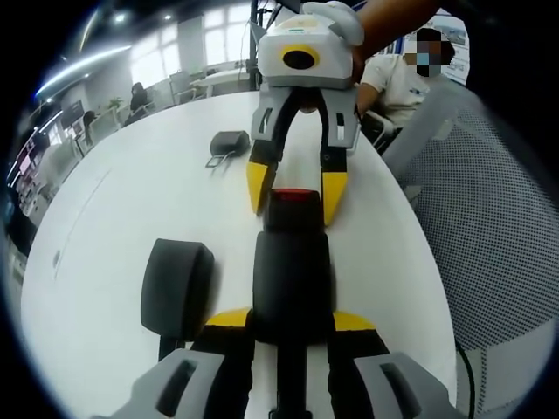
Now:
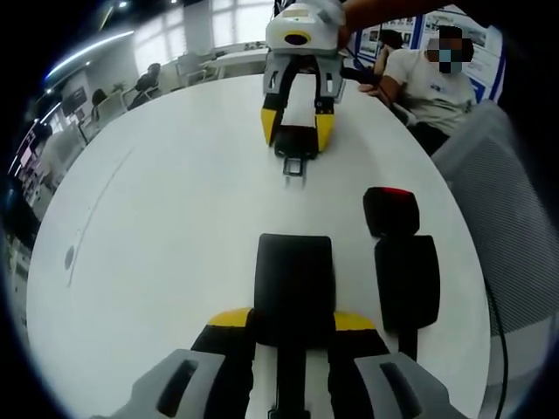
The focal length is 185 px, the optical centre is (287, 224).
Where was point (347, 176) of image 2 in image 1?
hidden
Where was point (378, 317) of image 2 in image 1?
hidden
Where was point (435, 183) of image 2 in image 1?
[379, 181]
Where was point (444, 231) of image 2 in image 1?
[379, 233]
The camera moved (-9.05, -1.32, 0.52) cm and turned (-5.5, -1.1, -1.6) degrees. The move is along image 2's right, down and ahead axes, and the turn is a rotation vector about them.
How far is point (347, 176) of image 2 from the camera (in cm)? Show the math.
Same point in image 1: hidden, so can't triangulate
Estimated depth ~ 19.9 cm
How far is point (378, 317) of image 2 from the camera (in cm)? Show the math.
Same point in image 1: hidden, so can't triangulate
Estimated depth ~ 11.9 cm
